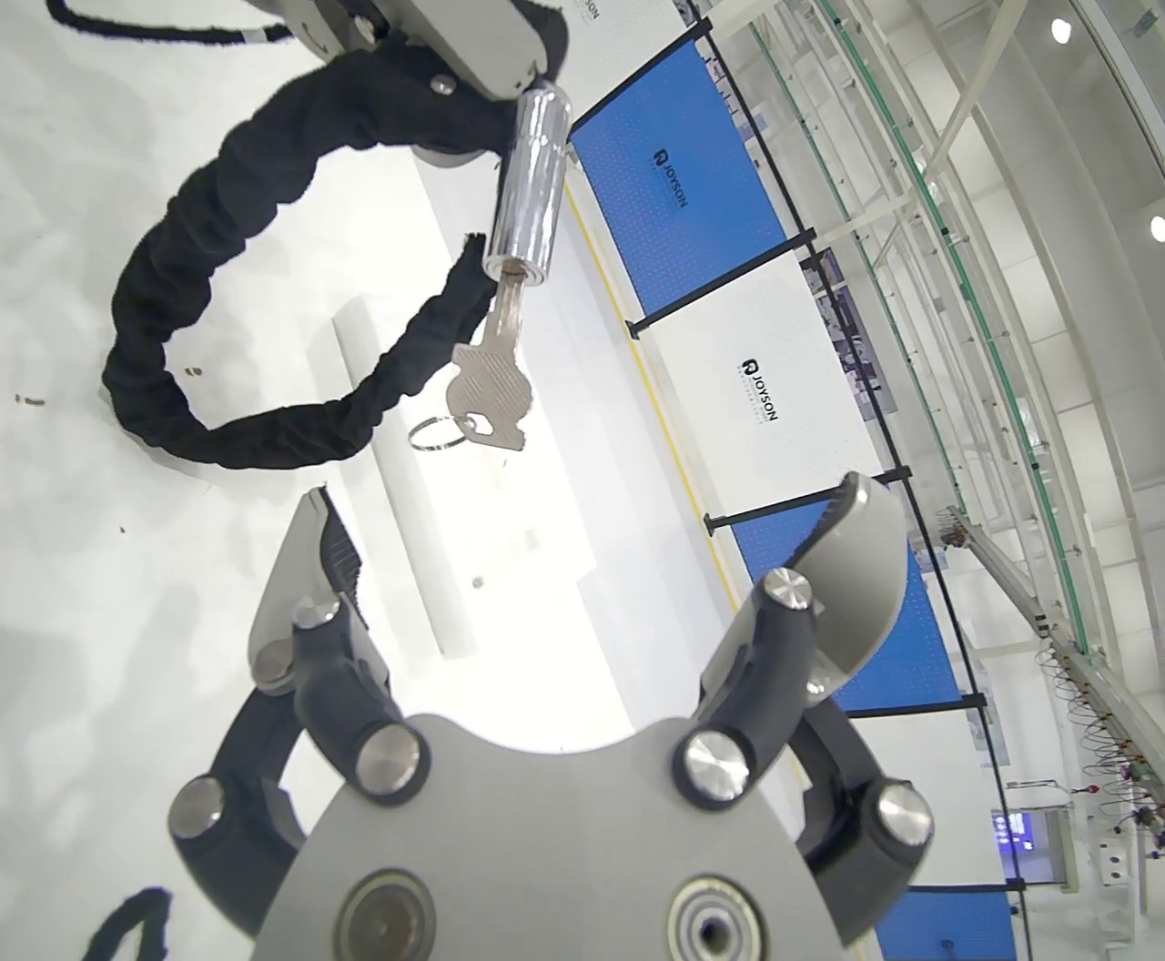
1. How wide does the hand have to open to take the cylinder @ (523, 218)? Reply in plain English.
Best guess: 1.7 centimeters.
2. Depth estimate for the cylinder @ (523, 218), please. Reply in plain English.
Its depth is about 12.0 centimeters.
